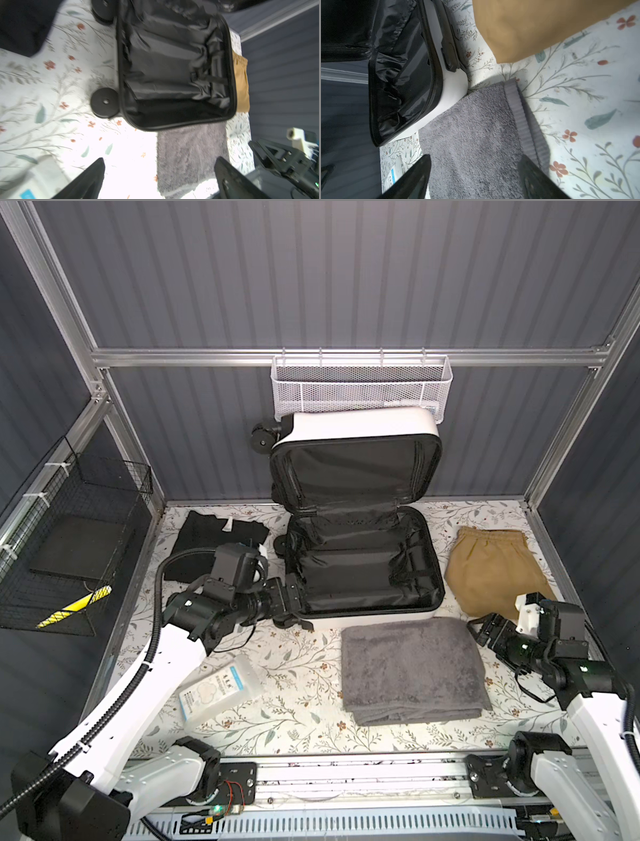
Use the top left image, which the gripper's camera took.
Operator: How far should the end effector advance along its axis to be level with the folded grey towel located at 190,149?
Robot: 184 millimeters
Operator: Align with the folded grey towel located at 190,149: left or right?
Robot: right
